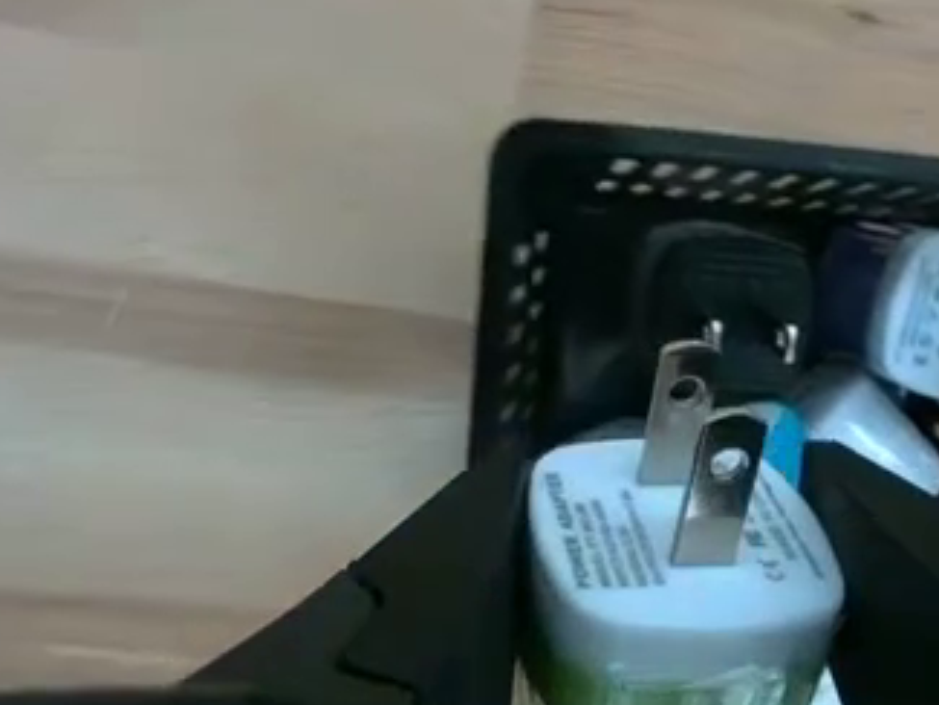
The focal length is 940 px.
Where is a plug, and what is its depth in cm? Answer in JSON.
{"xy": [720, 273], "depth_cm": 16.5}
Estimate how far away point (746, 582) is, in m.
0.088
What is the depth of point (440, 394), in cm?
20.6
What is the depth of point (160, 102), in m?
0.190
